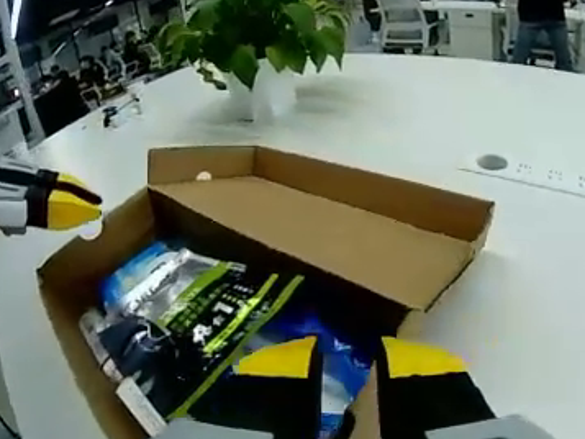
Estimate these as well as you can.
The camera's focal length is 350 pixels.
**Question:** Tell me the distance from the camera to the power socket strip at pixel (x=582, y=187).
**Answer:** 30.2 cm or so.

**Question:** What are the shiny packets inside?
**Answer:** An open cardboard box.

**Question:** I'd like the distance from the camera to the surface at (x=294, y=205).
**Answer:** 33.3 cm or so.

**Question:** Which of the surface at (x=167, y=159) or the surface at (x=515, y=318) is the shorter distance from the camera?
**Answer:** The surface at (x=515, y=318), by the look of it.

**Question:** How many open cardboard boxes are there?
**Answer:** One.

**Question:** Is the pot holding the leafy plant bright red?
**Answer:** No, the pot holding the leafy plant is white.

